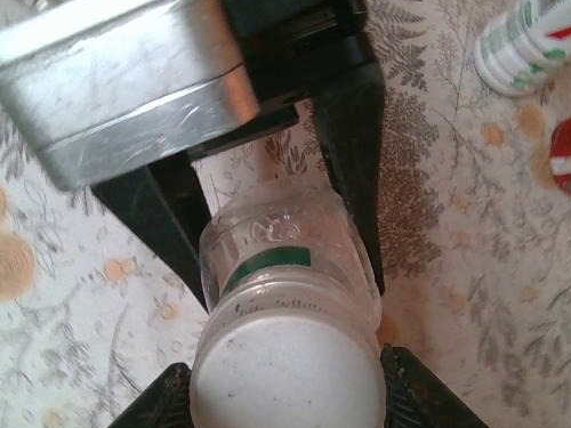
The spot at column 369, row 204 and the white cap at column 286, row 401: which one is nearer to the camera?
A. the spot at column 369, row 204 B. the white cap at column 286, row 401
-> B. the white cap at column 286, row 401
